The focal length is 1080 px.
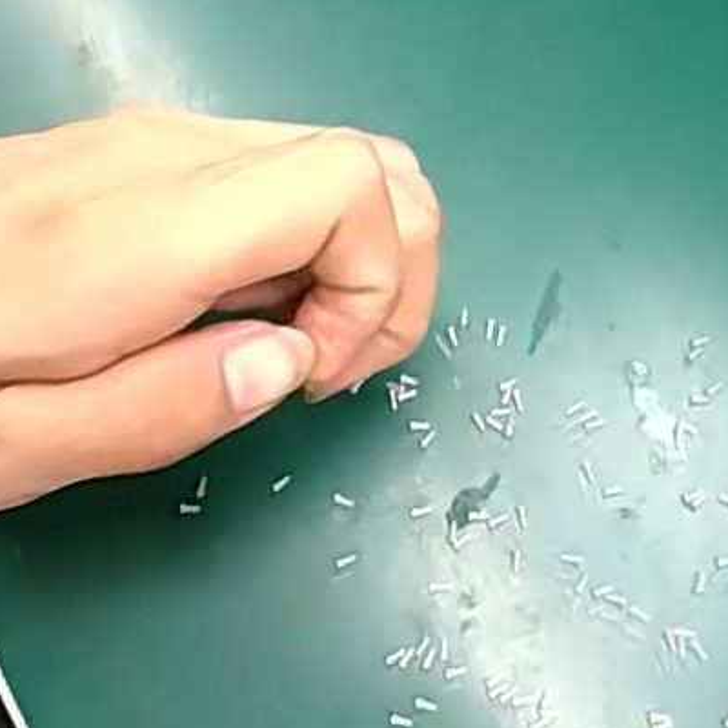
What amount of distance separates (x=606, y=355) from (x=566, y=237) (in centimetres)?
3.3

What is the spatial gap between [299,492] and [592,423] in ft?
0.215

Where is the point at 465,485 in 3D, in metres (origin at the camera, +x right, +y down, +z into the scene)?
(0.022, 0.026, 0.235)

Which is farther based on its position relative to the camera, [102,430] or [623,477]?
[623,477]

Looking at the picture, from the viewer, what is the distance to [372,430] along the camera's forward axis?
9.46 inches

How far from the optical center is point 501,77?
10.99 inches

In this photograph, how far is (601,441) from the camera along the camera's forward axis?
236 millimetres

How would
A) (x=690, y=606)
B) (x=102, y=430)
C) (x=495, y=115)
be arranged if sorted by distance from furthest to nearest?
1. (x=495, y=115)
2. (x=690, y=606)
3. (x=102, y=430)

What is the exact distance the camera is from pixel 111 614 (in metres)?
0.235

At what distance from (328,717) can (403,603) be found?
0.027 meters

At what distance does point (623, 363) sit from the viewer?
24.0 cm

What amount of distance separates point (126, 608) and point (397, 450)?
66mm

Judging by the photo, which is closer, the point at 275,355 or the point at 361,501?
the point at 275,355

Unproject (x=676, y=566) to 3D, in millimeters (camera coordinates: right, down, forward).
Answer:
(65, 41, 227)

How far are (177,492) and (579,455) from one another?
88 mm

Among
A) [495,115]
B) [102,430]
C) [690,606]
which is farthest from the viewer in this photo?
[495,115]

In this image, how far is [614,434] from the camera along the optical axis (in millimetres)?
236

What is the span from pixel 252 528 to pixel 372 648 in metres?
0.036

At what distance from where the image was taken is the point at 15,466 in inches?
6.86

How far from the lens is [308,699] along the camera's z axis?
22.5cm

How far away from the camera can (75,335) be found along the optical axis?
16.6 centimetres

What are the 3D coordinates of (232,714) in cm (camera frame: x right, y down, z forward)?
(-2.6, 7.0, 22.7)

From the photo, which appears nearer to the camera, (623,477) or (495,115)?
(623,477)
